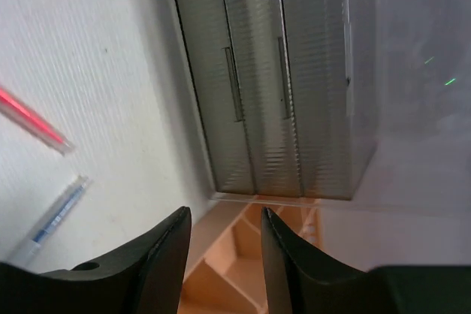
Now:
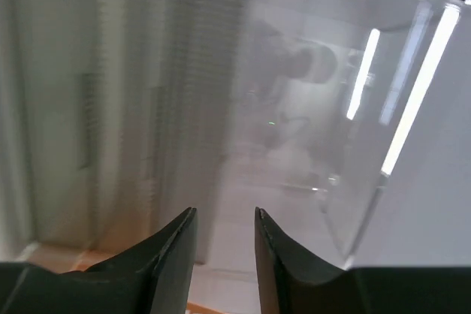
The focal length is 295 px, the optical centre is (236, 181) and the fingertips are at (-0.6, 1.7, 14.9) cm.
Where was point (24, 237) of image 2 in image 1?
[212, 187]
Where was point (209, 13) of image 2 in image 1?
out of view
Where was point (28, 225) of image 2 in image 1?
[213, 178]
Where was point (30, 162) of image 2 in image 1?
[207, 128]
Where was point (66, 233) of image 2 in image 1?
[236, 184]
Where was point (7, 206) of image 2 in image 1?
[198, 161]
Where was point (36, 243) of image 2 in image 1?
[219, 192]
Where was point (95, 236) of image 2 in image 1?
[257, 183]
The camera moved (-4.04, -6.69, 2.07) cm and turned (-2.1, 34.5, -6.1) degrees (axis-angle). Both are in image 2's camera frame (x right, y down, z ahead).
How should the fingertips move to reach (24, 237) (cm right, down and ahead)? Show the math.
In image 1: (212, 187)
Lens distortion: small
With the camera's turn undone = (212, 187) rotated by (2.1, -34.5, 6.1) degrees = (-4, 161)
Shift in y = 161 - 237 = -76 px
Pixels from centre = 161 - 181 = -20 px
Depth = (focal length * move down - pixels from centre * move ahead) / shift = (295 * (-6.69) - (-20) * 2.07) / (-76) = (-1973.55 - (-41.4)) / (-76) = -1932.15 / (-76) = 25.4 cm
Right of the camera ~ -18.6 cm
Down from the camera ~ 5.0 cm
From the fingertips = (right, down, depth) - fingertips = (-18.6, 5.0, 25.4) - (-0.6, 1.7, 14.9) = (-18.0, 3.3, 10.5) cm
If I closed now, would that point be between the fingertips? no
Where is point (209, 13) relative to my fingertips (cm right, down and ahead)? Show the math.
In image 1: out of view, so can't triangulate
Depth by eye ~ 20.3 cm
Right of the camera = (x - centre x) * depth / focal length = (209 - 236) * 20.3 / 295 = -1.9 cm
Down from the camera = (y - centre y) * depth / focal length = (13 - 181) * 20.3 / 295 = -11.6 cm
From the fingertips = (right, down, depth) - fingertips = (-1.9, -11.6, 20.3) - (-0.6, 1.7, 14.9) = (-1.3, -13.3, 5.4) cm
If I closed now, would that point be between the fingertips? no
